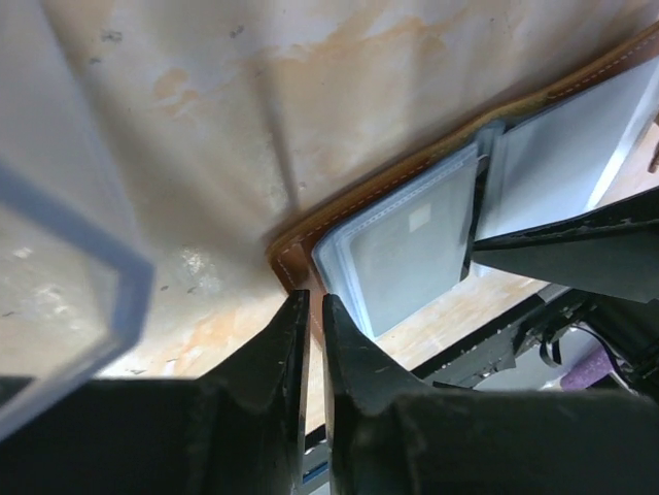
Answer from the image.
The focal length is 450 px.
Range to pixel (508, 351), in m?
about 0.420 meters
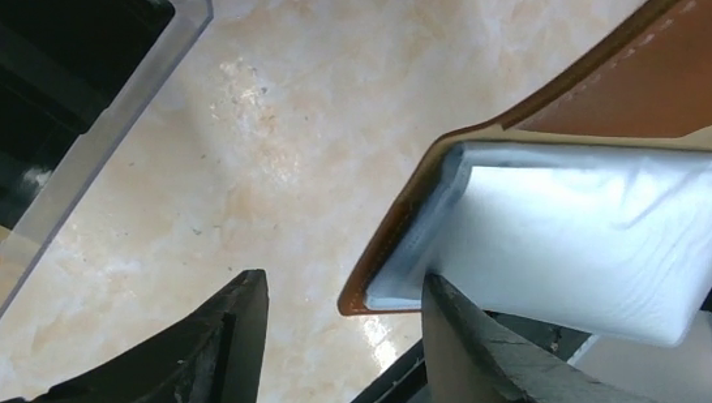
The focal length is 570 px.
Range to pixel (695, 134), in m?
about 0.118 meters
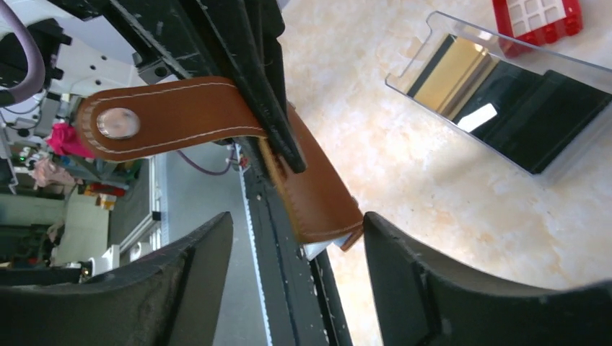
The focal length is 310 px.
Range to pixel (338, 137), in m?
about 0.494 meters
